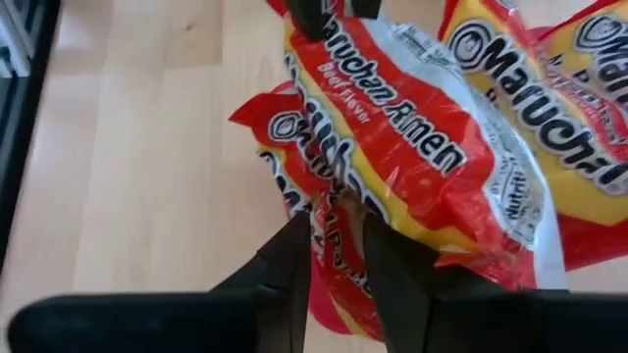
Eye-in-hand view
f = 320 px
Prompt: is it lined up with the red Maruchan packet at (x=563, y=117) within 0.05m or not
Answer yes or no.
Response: No

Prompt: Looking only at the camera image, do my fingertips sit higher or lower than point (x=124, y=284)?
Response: Higher

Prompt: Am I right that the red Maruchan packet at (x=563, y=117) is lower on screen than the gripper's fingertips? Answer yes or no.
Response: No

